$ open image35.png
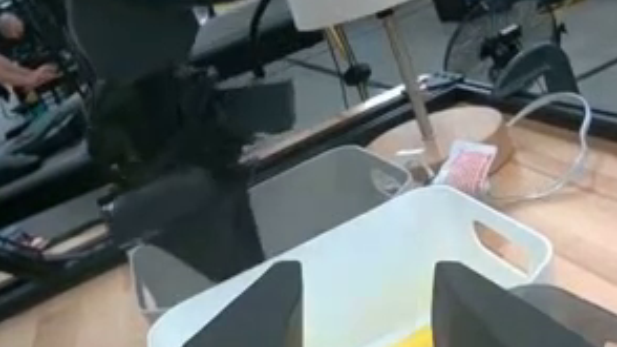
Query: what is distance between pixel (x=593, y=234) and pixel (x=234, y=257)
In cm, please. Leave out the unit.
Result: 23.9
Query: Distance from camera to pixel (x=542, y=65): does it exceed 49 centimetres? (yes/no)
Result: yes
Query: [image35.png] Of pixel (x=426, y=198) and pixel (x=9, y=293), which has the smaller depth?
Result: pixel (x=426, y=198)
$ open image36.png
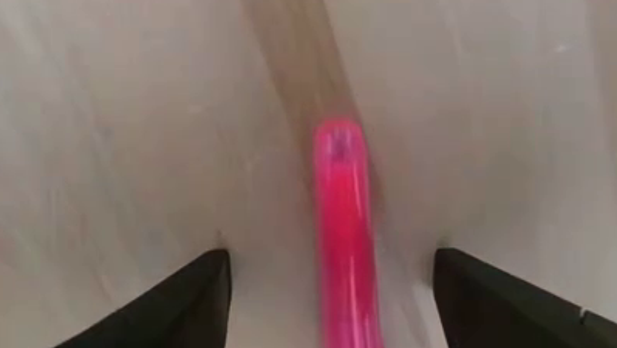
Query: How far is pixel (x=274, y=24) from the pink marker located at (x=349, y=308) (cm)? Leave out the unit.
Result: 5.4
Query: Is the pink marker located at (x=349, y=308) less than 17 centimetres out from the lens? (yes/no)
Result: yes
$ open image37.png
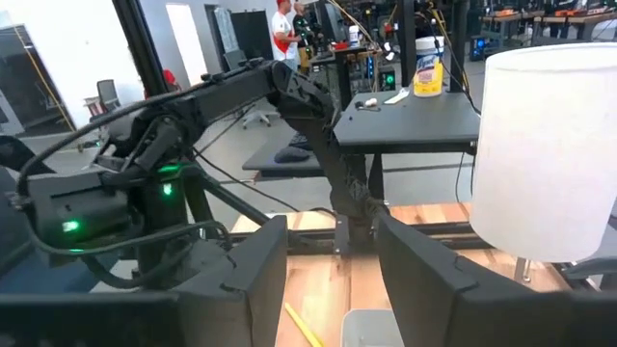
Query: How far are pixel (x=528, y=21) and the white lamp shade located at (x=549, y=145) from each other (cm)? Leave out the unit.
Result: 631.4
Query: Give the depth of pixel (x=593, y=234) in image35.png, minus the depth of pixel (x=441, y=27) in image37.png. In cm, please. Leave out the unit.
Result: -67.0
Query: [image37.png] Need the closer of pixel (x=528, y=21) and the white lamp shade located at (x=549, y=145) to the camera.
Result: white lamp shade located at (x=549, y=145)
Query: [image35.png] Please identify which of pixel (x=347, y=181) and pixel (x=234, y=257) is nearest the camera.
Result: pixel (x=234, y=257)
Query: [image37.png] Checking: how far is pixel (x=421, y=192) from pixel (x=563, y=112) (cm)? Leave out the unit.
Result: 229.9
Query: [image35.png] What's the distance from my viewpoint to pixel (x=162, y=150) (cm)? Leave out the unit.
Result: 41.2
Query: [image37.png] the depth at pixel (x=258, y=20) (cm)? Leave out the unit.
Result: 496.5
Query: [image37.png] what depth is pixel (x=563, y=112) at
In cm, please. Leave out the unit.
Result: 31.4
